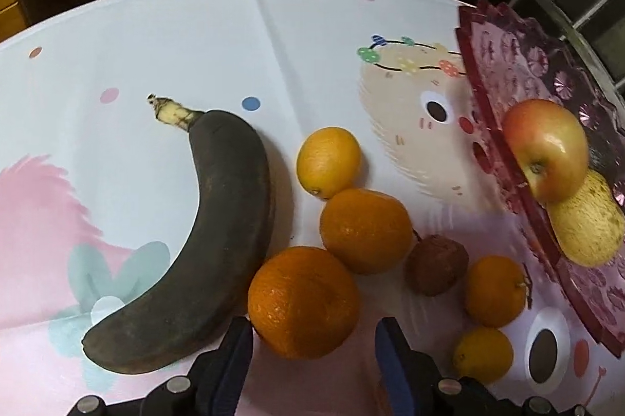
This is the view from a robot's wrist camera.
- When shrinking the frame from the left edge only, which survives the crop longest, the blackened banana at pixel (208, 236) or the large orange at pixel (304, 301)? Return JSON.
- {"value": "the large orange"}
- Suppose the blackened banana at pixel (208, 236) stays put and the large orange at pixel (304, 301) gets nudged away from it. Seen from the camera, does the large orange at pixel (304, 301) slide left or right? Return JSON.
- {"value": "right"}
